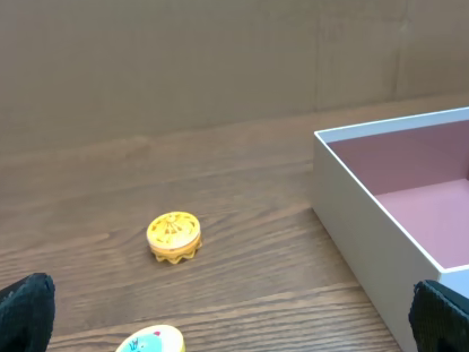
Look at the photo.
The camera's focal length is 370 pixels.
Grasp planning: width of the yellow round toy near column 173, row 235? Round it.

Probably around 5 cm.

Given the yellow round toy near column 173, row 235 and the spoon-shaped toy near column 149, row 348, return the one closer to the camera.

the spoon-shaped toy

